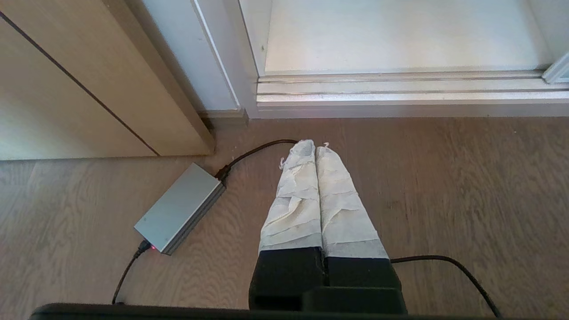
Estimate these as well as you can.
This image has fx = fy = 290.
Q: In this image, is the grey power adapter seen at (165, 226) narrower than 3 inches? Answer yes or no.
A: No.
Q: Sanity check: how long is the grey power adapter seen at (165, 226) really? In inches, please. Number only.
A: 8.0
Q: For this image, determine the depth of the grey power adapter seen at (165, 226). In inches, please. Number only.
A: 26.5
